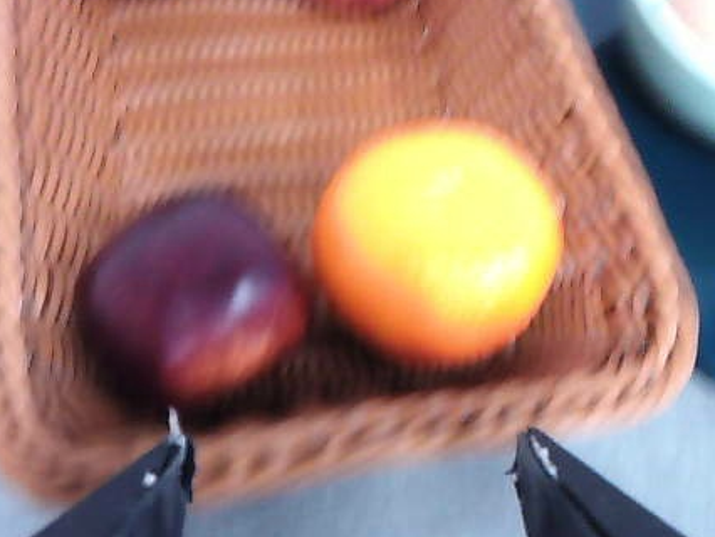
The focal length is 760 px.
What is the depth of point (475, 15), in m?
0.301
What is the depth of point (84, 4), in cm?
30.2
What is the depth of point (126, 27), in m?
0.315
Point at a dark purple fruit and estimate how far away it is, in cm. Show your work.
Pixel: (193, 299)
Opposite edges: (105, 363), (275, 243)
Size in the image = sqrt((275 - 105)^2 + (363 - 243)^2) = 208 px
Physical size ≈ 5.7 cm
Depth = focal length * physical size / size in the image = 760 * 5.7 / 208 = 20.8 cm
